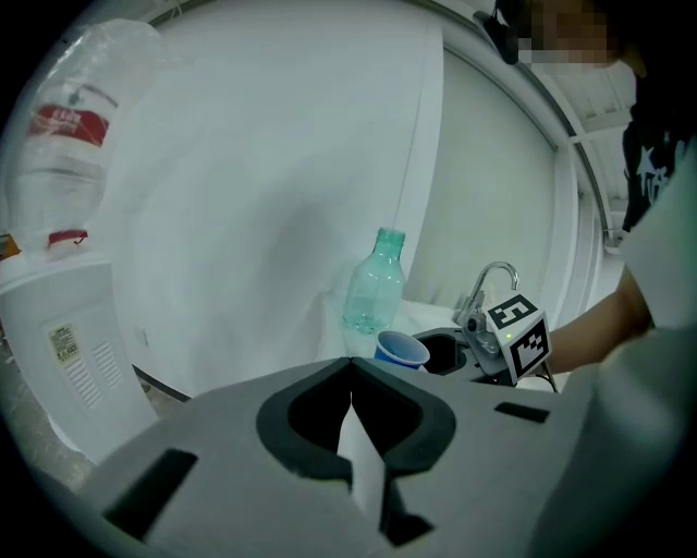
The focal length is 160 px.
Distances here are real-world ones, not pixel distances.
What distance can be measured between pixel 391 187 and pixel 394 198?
3.5cm

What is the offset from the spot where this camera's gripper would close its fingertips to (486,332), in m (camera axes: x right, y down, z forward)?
(0.162, 0.015, 0.054)

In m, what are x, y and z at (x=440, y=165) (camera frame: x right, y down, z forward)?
(0.404, -0.500, 0.591)

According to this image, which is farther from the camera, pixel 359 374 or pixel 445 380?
pixel 359 374

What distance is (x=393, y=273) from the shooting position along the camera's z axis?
362 millimetres

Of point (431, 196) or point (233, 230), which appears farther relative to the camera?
point (431, 196)

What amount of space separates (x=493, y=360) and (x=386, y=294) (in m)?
0.244

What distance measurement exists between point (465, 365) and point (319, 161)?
1.817ft

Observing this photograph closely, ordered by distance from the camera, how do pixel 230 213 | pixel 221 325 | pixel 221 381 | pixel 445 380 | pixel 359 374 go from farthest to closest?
pixel 221 381 → pixel 221 325 → pixel 230 213 → pixel 359 374 → pixel 445 380

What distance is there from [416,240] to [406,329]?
0.914 feet

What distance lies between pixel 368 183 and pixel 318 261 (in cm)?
27.4

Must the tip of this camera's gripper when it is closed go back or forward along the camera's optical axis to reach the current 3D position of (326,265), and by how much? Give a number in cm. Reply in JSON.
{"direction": "forward", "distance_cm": 37.2}

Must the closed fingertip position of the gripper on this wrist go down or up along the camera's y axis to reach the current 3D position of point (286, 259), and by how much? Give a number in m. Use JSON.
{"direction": "up", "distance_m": 0.106}

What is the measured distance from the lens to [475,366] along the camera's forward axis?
14.5 cm

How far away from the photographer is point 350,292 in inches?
14.94

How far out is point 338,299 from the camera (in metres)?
0.468

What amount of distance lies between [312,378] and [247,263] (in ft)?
1.580

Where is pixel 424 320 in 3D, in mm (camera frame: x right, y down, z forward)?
(245, 142, 503)

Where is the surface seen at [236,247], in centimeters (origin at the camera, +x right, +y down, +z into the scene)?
(-34.0, -9.0, 43.6)

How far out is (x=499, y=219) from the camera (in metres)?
0.688

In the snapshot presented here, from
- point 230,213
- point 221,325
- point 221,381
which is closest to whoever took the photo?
point 230,213

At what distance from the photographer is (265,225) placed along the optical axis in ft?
1.426

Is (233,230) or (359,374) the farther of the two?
(233,230)

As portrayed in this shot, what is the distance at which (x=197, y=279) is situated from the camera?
43.6 cm

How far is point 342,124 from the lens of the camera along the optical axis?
39.5 centimetres

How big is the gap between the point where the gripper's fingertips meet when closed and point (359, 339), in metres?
0.244

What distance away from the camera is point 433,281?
0.690 meters
